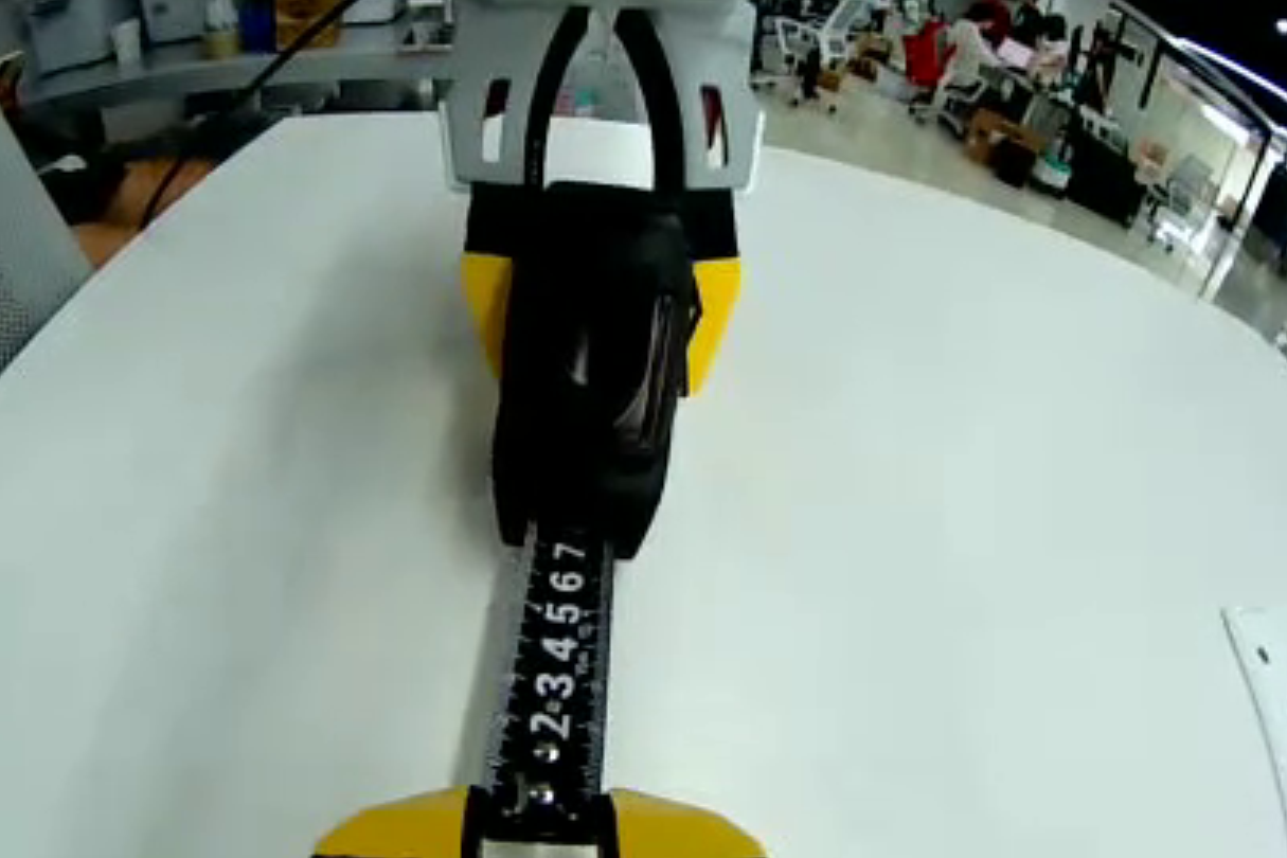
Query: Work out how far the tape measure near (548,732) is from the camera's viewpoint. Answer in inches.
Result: 5.0 inches
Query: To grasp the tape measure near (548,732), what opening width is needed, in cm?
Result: 2.0 centimetres
